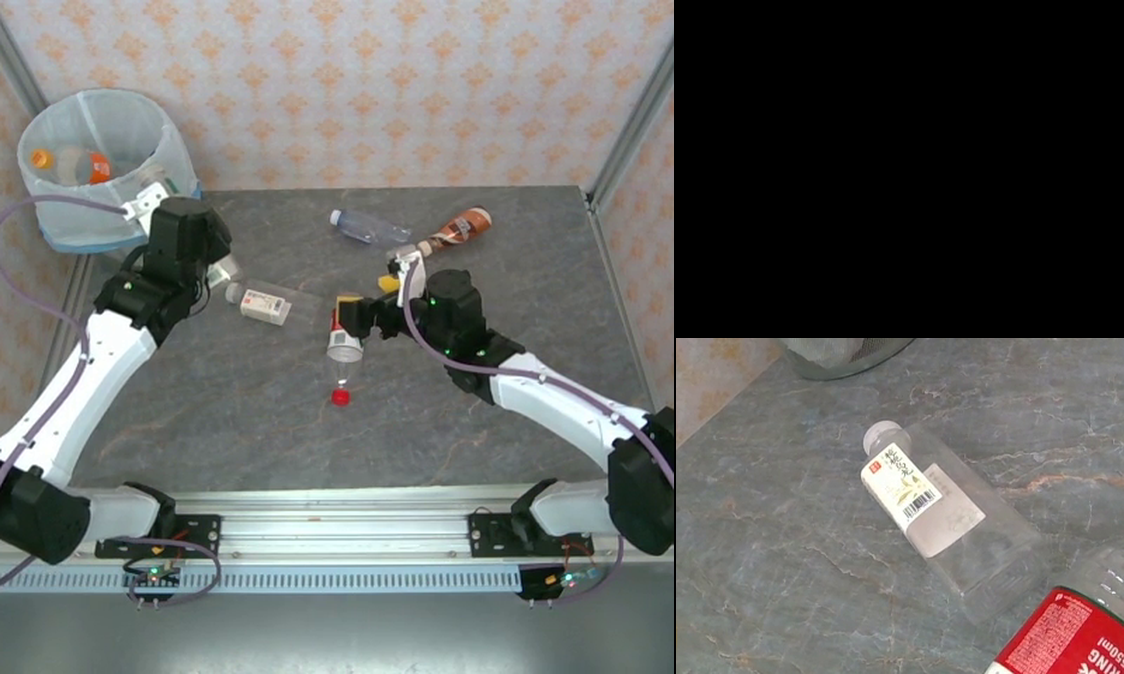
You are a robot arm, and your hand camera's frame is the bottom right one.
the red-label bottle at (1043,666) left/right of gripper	Right.
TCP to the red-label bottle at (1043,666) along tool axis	8.6 cm.
